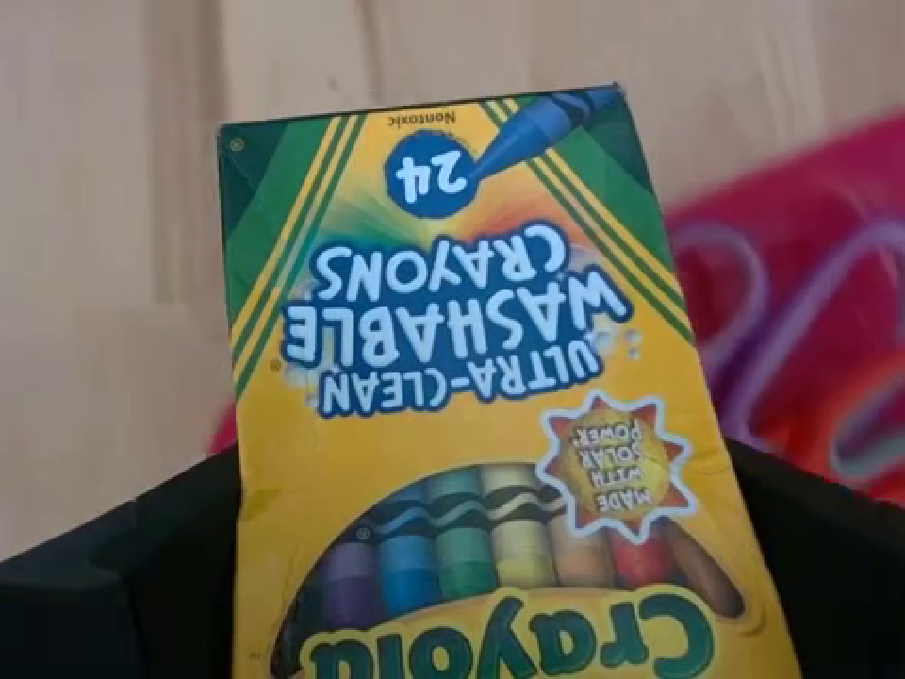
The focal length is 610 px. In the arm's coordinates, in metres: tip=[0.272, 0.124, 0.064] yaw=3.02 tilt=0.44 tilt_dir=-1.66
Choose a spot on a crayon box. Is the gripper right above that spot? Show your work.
Crayon box: at (474, 395)
Spot straight below the gripper: (480, 446)
Offset right in the image ~ -0.003 m
Offset up in the image ~ 0.010 m
Image right, in the arm's axes = (cos(yaw), sin(yaw)) = (cos(3.02), sin(3.02)) = (-0.993, 0.121)
Image up, in the arm's axes = (-sin(yaw), cos(yaw)) = (-0.121, -0.993)
Move = offset right * image right + offset up * image up = -0.003 * (-0.993, 0.121) + 0.010 * (-0.121, -0.993) = (0.002, -0.010) m
Goal = tip + move = (0.272, 0.124) + (0.002, -0.010) = (0.274, 0.114) m
Distance to move = sqrt(0.002**2 + (-0.010)**2) = 0.010 m
Lined up (within 0.02 m)? 0.010 < 0.02, so yes
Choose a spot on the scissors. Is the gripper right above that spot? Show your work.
Scissors: at (832, 359)
Spot straight below the gripper: (480, 446)
Offset right in the image ~ 0.102 m
Offset up in the image ~ 0.020 m
Image right, in the arm's axes = (cos(yaw), sin(yaw)) = (cos(3.02), sin(3.02)) = (-0.993, 0.121)
Image up, in the arm's axes = (-sin(yaw), cos(yaw)) = (-0.121, -0.993)
Move = offset right * image right + offset up * image up = 0.102 * (-0.993, 0.121) + 0.020 * (-0.121, -0.993) = (-0.104, -0.008) m
Goal = tip + move = (0.272, 0.124) + (-0.104, -0.008) = (0.168, 0.116) m
Distance to move = sqrt((-0.104)**2 + (-0.008)**2) = 0.104 m
Lined up (within 0.02 m)? 0.104 >= 0.02, so no
